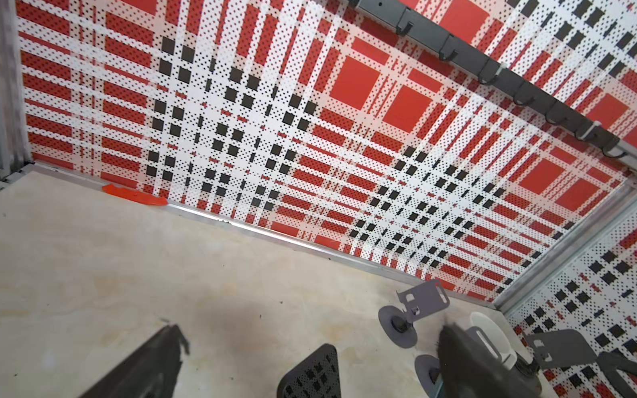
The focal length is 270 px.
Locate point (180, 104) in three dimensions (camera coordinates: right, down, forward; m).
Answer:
(-0.251, -0.161, 0.474)

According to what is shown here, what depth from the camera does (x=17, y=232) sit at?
0.37 m

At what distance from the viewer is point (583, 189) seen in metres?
0.65

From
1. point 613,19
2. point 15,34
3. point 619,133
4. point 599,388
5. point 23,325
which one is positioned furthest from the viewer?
point 599,388

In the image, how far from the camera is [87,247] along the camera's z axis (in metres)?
0.40

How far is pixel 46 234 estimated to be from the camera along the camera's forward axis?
1.277 feet

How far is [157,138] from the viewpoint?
1.659 feet

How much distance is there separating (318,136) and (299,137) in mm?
39

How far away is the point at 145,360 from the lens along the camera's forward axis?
0.08m

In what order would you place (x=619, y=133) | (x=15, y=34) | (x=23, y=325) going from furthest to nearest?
(x=619, y=133)
(x=15, y=34)
(x=23, y=325)

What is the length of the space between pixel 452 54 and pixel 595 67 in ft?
1.04

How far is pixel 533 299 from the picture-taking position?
778 millimetres

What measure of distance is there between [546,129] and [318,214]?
1.635 ft

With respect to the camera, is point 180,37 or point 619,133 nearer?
point 180,37

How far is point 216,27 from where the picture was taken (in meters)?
0.41

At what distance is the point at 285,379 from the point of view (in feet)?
0.73

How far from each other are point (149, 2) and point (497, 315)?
101.9 cm

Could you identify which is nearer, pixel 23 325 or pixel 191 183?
pixel 23 325

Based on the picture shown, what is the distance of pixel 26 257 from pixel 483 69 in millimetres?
720

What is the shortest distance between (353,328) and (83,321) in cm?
41.0

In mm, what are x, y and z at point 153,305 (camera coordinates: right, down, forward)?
(-236, 142, 386)

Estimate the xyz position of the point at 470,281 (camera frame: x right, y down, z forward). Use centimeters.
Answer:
(42.8, 21.5, 79.2)
